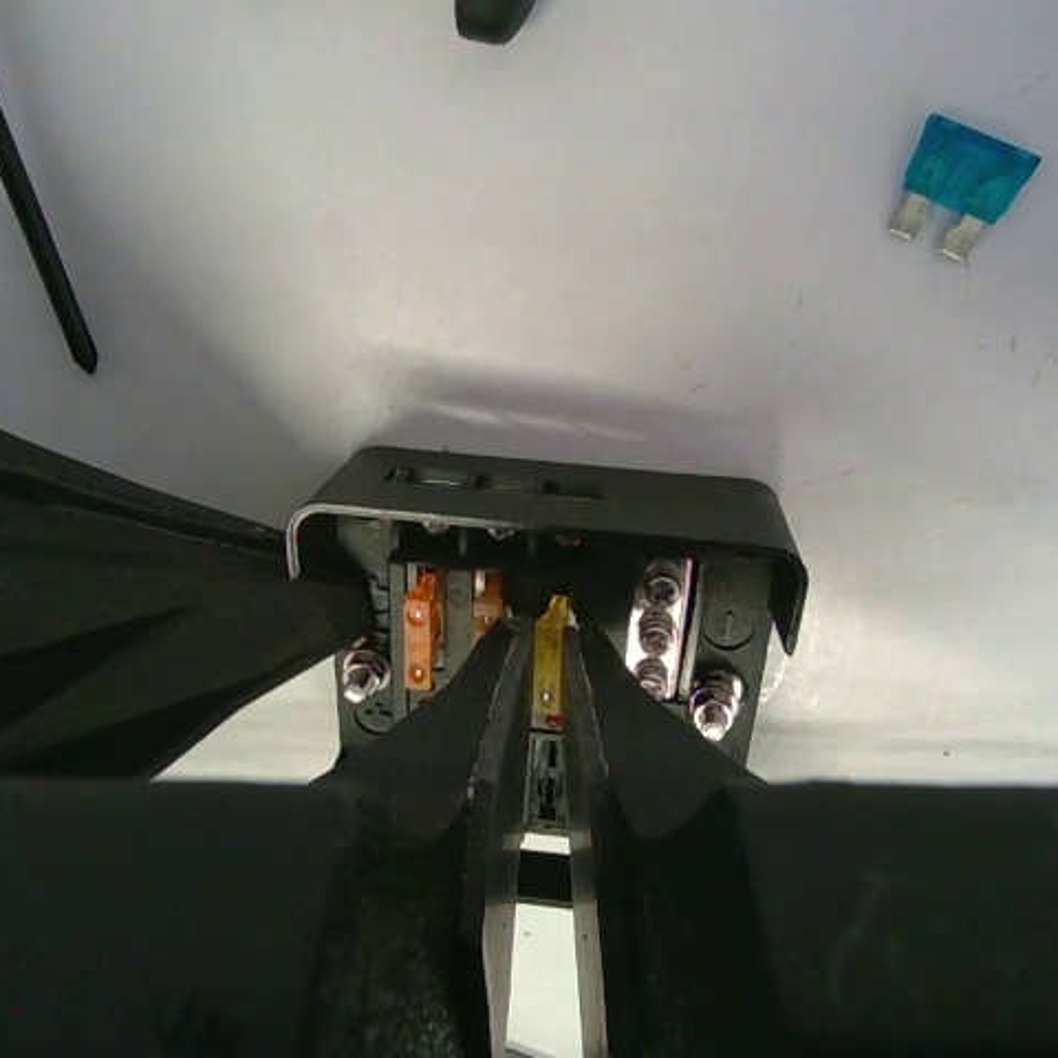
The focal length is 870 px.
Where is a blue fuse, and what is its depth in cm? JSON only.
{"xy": [964, 170], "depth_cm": 14.0}
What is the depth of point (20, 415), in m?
0.18
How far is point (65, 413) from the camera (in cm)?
17.6
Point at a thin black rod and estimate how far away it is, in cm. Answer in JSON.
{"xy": [5, 155], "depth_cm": 14.9}
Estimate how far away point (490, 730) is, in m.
0.10
